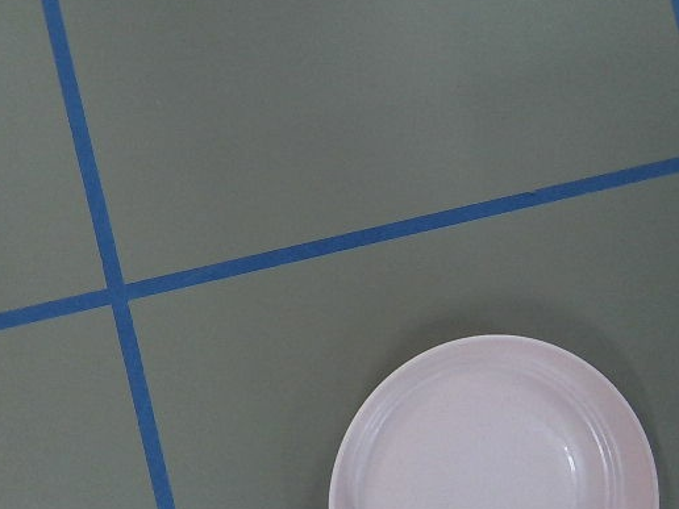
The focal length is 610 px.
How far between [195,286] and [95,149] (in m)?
0.10

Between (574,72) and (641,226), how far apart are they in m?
0.11

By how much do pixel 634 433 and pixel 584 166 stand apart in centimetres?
17.3

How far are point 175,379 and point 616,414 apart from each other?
27.3 cm

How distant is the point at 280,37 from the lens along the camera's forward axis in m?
0.39

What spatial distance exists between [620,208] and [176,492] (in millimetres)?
336

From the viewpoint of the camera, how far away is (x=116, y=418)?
369mm

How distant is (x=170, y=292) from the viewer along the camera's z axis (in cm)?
37.6

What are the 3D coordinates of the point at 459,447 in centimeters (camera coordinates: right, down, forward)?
(7.5, 12.1, 37.9)

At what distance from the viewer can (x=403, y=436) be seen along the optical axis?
375 mm

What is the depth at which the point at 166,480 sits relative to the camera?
14.54 inches

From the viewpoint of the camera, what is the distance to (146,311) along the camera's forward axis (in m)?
0.37

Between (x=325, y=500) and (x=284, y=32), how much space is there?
0.969 ft

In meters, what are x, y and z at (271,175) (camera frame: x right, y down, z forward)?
(-0.042, -0.049, 0.384)

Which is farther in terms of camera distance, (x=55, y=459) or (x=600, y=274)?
(x=600, y=274)

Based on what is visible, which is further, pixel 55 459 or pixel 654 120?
pixel 654 120

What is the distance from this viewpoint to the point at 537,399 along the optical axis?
0.38m

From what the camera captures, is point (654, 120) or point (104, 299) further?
point (654, 120)

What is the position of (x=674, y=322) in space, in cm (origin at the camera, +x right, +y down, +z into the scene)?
(22.1, 4.5, 40.0)

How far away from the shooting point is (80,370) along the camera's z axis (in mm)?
368

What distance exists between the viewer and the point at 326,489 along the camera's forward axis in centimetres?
37.7
